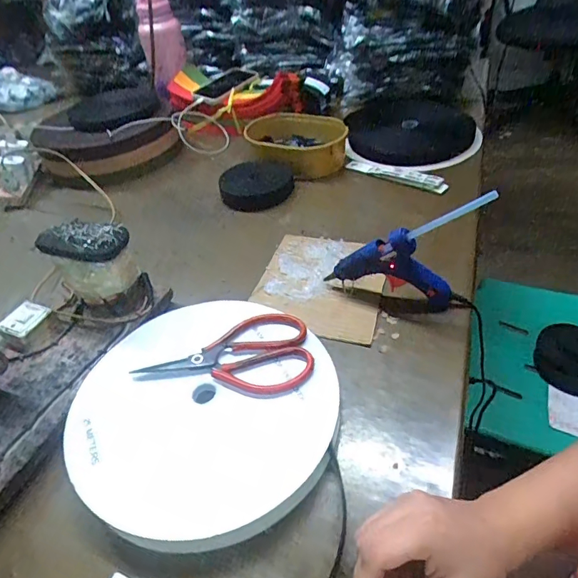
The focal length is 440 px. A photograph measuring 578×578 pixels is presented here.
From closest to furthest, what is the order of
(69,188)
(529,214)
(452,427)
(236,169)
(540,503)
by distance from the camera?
(540,503) → (452,427) → (236,169) → (69,188) → (529,214)

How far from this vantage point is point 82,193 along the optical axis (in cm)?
78.5

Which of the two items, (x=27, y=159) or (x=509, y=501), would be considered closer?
(x=509, y=501)

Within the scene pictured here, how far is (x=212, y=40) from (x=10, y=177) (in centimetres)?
50.6

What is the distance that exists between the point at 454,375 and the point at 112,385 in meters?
0.34

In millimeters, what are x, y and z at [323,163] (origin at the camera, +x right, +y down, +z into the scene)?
(58, -210, 737)

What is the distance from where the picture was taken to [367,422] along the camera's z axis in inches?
16.51

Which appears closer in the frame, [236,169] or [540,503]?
[540,503]

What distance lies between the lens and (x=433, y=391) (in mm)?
436

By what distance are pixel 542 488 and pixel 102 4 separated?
1.12 meters

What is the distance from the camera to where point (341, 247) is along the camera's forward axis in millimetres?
595

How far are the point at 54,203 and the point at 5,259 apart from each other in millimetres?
137

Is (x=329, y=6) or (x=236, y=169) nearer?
(x=236, y=169)

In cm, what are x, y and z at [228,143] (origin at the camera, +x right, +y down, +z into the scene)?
(-12.4, -29.9, 90.7)

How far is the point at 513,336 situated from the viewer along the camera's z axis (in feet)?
2.79

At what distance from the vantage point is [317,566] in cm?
32.8

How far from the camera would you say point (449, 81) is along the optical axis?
0.93 meters

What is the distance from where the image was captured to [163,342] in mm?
467

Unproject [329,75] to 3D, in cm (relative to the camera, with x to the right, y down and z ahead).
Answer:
(8.7, -45.4, 93.7)

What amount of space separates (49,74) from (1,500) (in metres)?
1.06

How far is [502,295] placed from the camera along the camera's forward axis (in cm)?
87.4

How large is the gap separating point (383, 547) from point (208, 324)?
28.5cm

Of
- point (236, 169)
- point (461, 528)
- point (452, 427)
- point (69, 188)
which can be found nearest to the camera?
point (461, 528)
